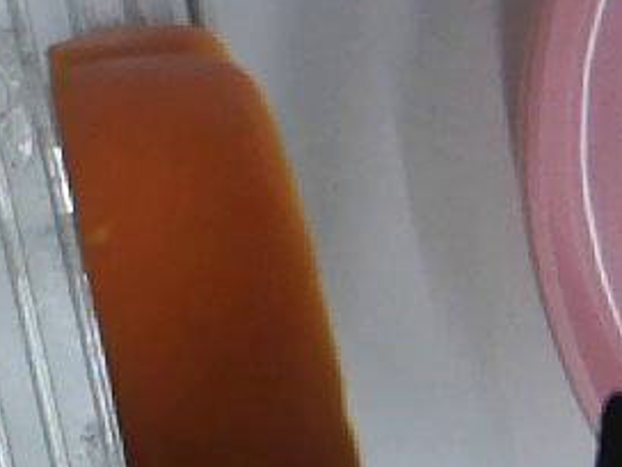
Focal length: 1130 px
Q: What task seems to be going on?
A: The task isn't clear, but the camera is close to some items on a white surface, perhaps to handle one of them.
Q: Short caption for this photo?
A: Orange-brown object beside a pink round dish
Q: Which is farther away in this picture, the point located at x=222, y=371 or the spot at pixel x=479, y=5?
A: the spot at pixel x=479, y=5
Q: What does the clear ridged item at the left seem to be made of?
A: It seems to be made of clear plastic or glass.
